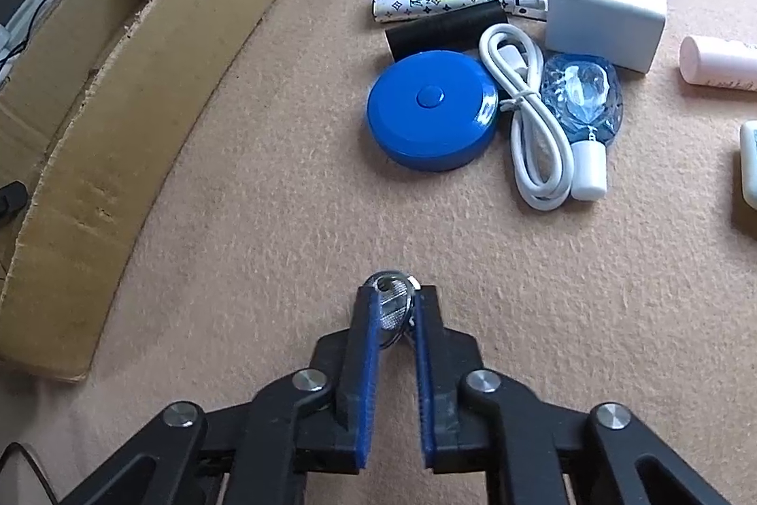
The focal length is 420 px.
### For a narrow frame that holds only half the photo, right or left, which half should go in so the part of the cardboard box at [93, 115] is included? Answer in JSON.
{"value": "left"}

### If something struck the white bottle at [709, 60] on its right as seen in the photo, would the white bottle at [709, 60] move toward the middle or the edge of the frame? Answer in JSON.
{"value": "the middle"}

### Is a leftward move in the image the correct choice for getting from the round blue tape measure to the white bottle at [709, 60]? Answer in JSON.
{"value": "no"}

